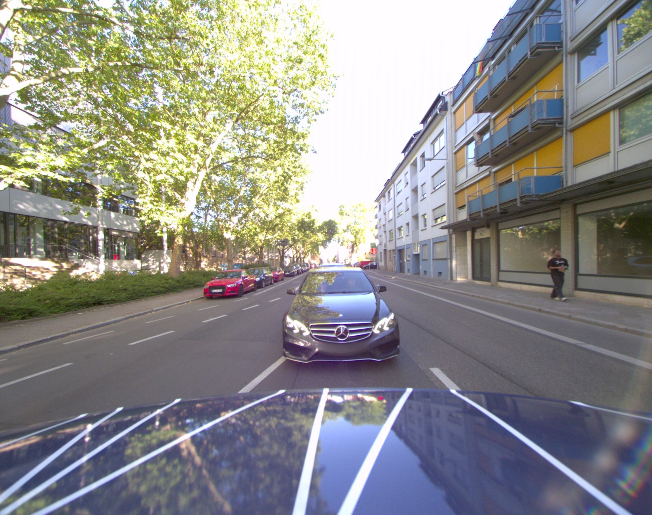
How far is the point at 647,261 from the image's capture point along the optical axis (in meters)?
12.6

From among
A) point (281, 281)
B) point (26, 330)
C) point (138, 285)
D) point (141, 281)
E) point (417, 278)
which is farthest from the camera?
point (281, 281)

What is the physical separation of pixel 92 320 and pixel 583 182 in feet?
56.4

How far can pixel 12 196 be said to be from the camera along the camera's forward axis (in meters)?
17.0

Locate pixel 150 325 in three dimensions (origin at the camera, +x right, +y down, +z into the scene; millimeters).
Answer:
(-5386, 2108, 7548)

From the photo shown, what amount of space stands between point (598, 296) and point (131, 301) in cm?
1764

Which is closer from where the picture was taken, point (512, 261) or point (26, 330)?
point (26, 330)

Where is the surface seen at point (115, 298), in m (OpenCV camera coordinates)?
(-8.70, 1.71, 10.16)

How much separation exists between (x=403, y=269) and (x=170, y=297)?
2502 cm

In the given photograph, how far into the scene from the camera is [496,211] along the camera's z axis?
423 inches

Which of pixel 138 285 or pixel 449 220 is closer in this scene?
pixel 138 285

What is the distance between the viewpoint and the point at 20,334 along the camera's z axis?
643 cm

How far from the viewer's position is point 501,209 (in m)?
10.5

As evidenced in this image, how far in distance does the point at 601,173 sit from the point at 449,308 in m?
6.34

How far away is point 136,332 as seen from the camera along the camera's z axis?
6.79 m

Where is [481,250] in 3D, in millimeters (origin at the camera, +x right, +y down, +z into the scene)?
(8943, -396, 14201)

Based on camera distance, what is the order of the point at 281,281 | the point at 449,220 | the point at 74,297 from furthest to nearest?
1. the point at 281,281
2. the point at 449,220
3. the point at 74,297

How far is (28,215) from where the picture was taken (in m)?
17.8

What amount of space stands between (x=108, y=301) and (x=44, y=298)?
1.75m

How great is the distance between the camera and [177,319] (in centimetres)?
825

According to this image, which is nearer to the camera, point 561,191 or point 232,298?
point 561,191

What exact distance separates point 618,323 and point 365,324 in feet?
23.1

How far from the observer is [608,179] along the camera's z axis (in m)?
6.87
